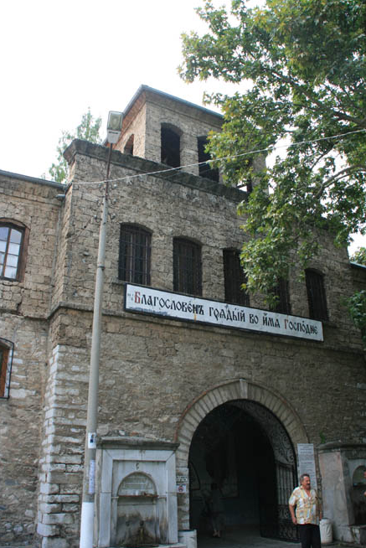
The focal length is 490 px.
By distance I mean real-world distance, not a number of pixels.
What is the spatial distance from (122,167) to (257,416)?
6.47 metres

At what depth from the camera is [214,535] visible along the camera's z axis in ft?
37.7

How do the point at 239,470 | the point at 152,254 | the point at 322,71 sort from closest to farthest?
the point at 322,71, the point at 152,254, the point at 239,470

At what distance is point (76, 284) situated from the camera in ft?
31.3

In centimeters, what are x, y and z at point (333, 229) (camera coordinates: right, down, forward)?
(358, -106, 1168)

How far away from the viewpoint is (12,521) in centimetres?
854

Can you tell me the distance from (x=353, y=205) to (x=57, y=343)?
23.6 ft

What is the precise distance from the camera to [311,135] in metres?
9.62

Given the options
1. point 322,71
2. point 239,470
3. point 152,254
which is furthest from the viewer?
point 239,470

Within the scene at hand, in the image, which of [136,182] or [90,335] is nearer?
[90,335]

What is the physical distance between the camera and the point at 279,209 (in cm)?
1017

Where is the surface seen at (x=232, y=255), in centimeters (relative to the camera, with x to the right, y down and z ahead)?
(123, -47, 1221)

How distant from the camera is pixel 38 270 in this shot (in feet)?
33.9

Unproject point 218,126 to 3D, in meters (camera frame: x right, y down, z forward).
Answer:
(1.01, -4.23, 14.15)

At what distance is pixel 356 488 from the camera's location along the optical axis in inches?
412

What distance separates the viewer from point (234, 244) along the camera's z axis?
12124mm

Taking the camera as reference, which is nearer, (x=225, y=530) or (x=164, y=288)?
(x=164, y=288)

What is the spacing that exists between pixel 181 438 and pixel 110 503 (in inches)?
79.5

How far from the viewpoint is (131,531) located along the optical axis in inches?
314

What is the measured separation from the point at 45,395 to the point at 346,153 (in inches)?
298

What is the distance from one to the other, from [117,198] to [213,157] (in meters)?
2.76

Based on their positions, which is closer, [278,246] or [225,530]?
[278,246]

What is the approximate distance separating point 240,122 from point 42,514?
27.8ft
